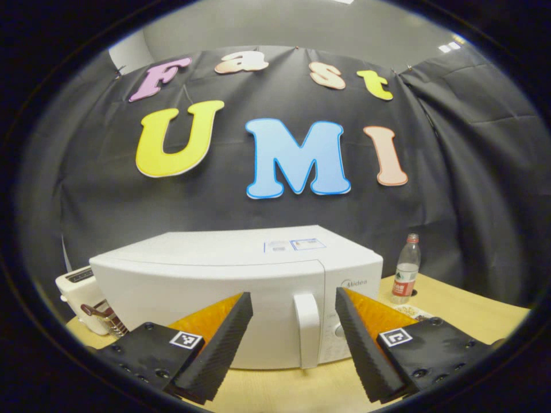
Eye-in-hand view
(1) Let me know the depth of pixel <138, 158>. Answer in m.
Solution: It's roughly 0.516 m from the lens.
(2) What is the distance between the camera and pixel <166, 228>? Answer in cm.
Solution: Pixel <166, 228> sits about 52.6 cm away.
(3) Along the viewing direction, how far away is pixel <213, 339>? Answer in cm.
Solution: Looks like 7.0 cm.
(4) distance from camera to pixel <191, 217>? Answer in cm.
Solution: Pixel <191, 217> sits about 54.6 cm away.
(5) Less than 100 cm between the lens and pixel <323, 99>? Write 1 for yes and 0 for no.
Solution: 1
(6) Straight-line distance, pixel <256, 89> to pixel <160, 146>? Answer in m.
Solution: Just about 0.449 m.
